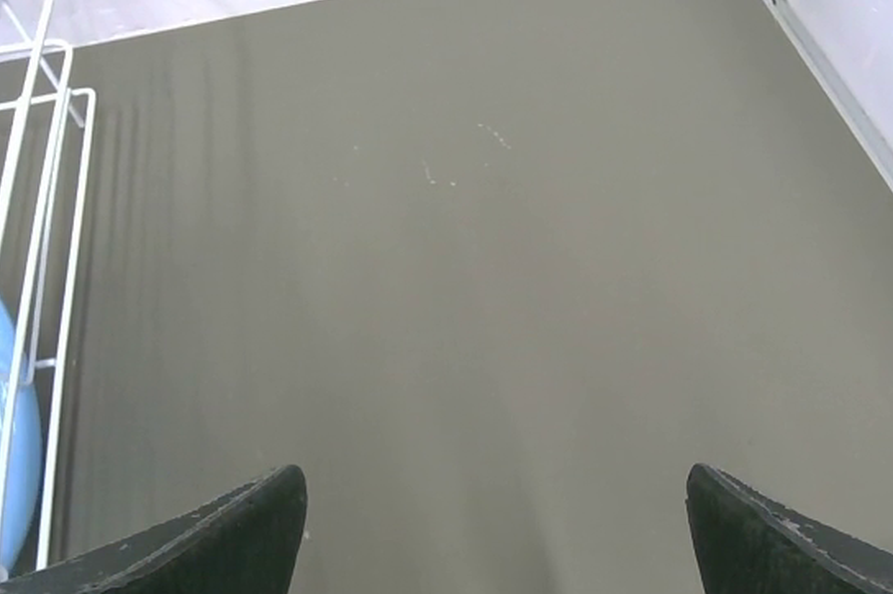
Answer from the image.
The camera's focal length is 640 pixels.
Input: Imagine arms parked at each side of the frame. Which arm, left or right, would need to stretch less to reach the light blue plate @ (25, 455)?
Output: left
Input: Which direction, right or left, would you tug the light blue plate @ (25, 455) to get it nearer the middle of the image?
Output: right
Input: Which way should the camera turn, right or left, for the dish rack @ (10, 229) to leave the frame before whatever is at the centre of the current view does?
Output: right
